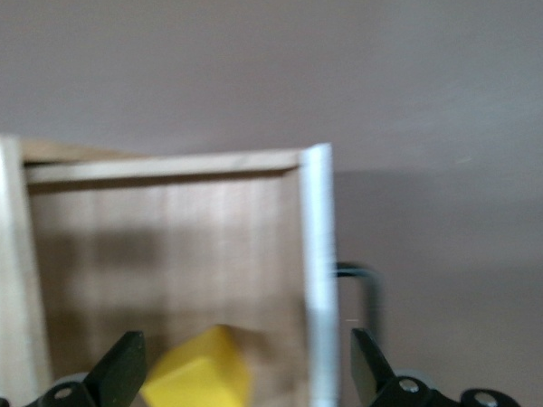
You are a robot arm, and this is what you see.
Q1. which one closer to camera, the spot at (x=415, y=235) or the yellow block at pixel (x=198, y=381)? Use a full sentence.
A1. Between the spot at (x=415, y=235) and the yellow block at pixel (x=198, y=381), the one that comes first in depth is the yellow block at pixel (x=198, y=381).

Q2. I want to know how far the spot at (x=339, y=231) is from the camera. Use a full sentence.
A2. The spot at (x=339, y=231) has a depth from the camera of 14.4in.

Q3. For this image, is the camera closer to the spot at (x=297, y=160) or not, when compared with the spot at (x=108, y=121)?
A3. Yes.

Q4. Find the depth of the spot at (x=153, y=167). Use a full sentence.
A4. Seen from the camera, the spot at (x=153, y=167) lies at a depth of 7.6in.

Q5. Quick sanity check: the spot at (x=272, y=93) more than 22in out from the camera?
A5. No.

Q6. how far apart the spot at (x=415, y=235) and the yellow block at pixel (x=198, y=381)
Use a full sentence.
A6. The 3D distance between the spot at (x=415, y=235) and the yellow block at pixel (x=198, y=381) comes to 10.3in.

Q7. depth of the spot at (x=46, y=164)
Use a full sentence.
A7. From the viewpoint of this photo, the spot at (x=46, y=164) is 7.8in away.

